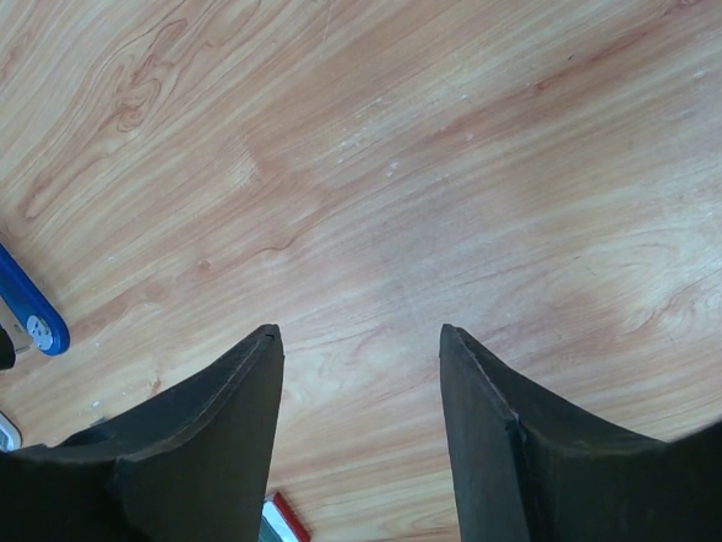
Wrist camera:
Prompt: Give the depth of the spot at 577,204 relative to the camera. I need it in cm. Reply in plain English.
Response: The spot at 577,204 appears at a camera distance of 21.4 centimetres.

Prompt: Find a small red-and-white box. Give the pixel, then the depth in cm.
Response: 282,522, 32.9 centimetres

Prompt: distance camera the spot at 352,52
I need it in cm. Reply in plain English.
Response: The spot at 352,52 is at a depth of 23.8 centimetres.

